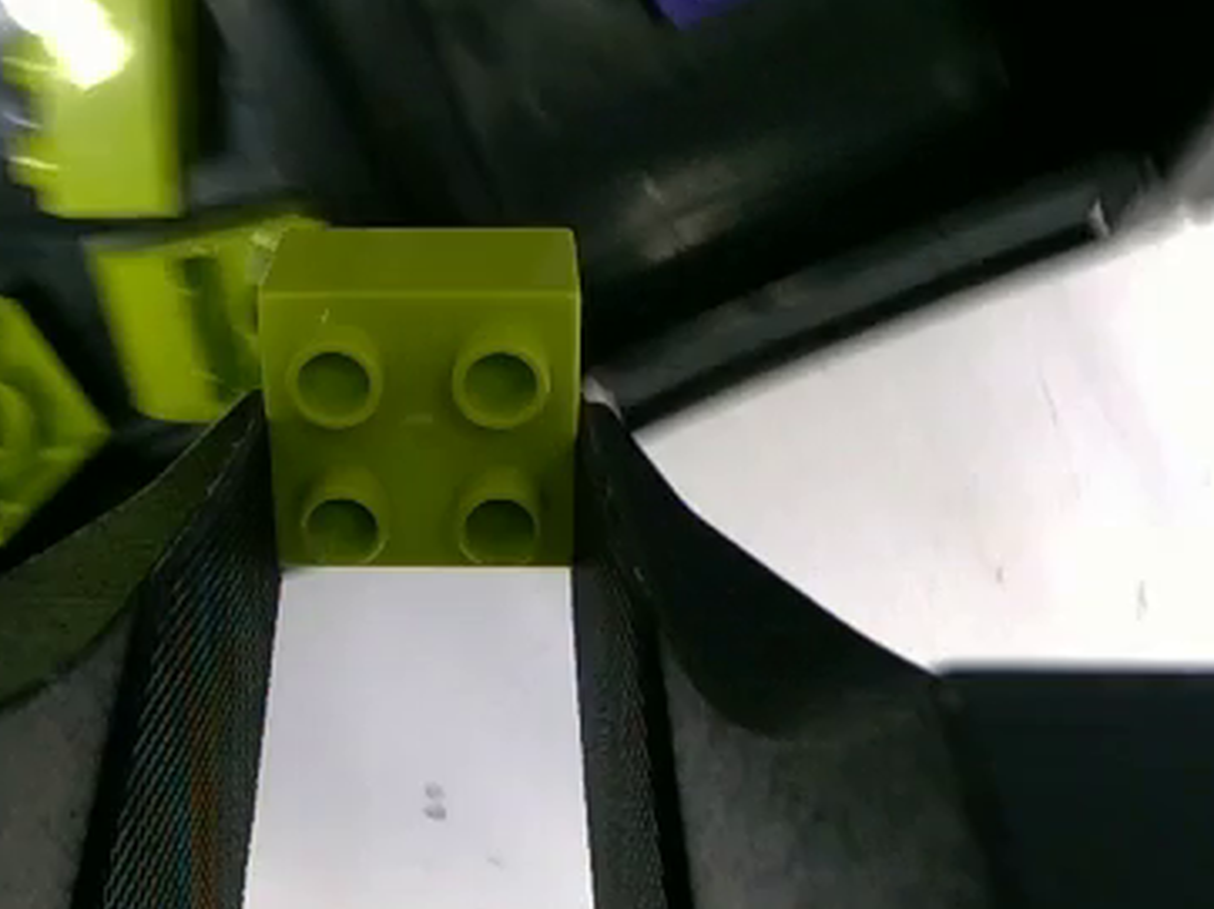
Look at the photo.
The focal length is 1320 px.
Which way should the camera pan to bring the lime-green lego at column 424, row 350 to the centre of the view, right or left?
Left.
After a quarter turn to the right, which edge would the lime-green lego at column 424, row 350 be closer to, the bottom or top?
Top.
